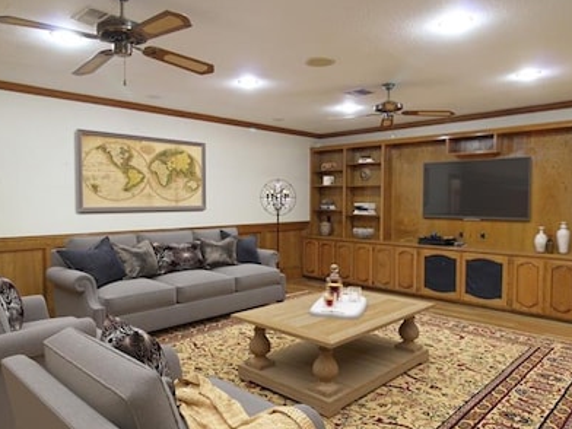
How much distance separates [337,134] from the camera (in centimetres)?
780

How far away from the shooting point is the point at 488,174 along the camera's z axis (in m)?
6.18

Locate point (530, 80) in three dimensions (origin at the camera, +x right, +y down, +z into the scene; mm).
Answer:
(2259, -1240, 4559)

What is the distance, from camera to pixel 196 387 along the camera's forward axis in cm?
203

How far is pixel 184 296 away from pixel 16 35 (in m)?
2.63

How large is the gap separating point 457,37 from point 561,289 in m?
3.35

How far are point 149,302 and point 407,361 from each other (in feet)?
7.54

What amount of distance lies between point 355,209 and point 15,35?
213 inches

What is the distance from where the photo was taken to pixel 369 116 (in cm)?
634

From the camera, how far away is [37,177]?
455 cm

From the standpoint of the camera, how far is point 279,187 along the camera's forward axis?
725cm

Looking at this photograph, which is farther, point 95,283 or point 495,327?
point 495,327

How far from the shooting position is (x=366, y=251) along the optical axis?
22.3ft

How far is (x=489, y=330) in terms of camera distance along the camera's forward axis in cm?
478

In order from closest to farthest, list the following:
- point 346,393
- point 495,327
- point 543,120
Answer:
point 346,393, point 495,327, point 543,120

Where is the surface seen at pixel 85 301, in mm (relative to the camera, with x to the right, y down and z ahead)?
(-1793, 774, 3986)

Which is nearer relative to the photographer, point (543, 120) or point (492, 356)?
point (492, 356)

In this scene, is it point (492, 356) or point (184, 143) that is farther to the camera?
point (184, 143)

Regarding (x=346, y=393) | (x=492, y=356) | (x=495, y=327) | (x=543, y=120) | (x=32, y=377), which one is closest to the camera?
(x=32, y=377)

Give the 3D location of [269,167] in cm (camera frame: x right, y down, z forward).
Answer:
(-28, -72, 714)

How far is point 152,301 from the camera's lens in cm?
424

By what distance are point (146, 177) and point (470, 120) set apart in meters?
4.23

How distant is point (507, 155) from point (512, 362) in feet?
10.1
